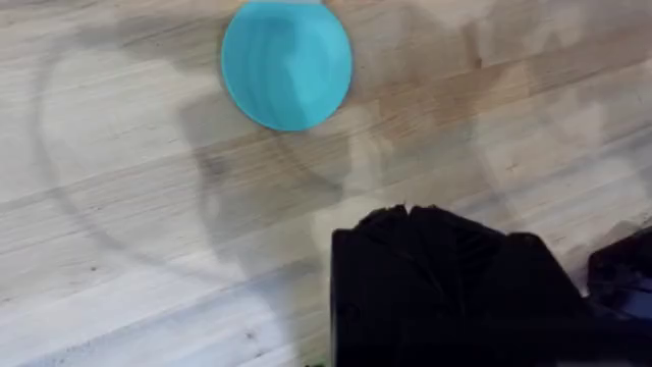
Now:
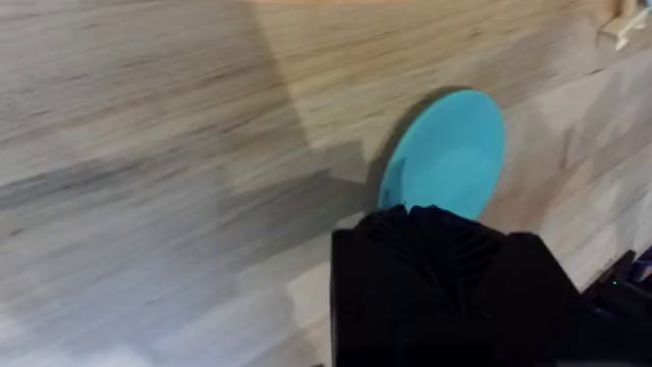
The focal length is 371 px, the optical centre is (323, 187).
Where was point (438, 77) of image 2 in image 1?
out of view
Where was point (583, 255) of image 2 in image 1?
[576, 188]
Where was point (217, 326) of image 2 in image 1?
[127, 121]
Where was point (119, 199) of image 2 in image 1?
[57, 15]
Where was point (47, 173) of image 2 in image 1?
out of view
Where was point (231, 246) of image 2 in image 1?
[129, 62]
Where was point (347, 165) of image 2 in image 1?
[210, 21]
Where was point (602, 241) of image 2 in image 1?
[609, 178]
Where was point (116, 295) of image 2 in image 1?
[59, 75]
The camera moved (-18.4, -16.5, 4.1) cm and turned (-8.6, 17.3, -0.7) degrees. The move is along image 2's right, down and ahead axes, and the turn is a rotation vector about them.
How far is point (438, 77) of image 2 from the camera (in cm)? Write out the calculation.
In image 1: out of view, so can't triangulate
Estimated depth: about 20.9 cm
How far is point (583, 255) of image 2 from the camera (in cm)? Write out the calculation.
In image 1: (576, 188)
Lens distortion: small
With the camera's turn undone = (576, 188) rotated by (8.6, -17.3, 0.7) degrees = (438, 137)
Shift in x = 438 - 583 = -145 px
Pixels from centre = 438 - 323 = 115 px
Depth = (focal length * move right - pixels from centre * move ahead) / shift = (371 * (-18.4) - 115 * 4.1) / (-145) = (-6826.4 - 471.5) / (-145) = -7297.9 / (-145) = 50.3 cm
